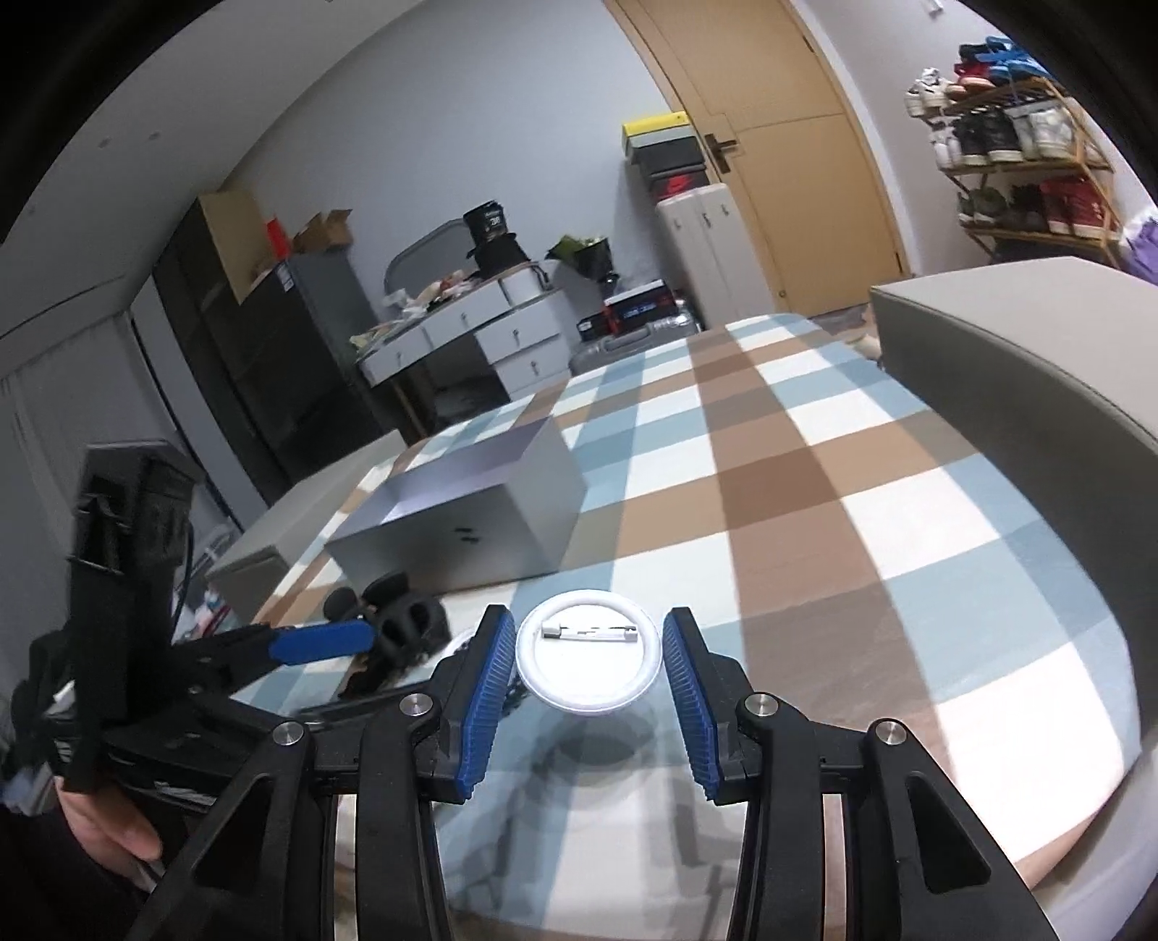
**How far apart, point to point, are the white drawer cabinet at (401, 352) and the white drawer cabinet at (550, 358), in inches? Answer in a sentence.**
Between the white drawer cabinet at (401, 352) and the white drawer cabinet at (550, 358), the distance is 27.4in.

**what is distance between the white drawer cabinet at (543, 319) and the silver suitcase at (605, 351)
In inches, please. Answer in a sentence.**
The Euclidean distance from the white drawer cabinet at (543, 319) to the silver suitcase at (605, 351) measures 15.0in.

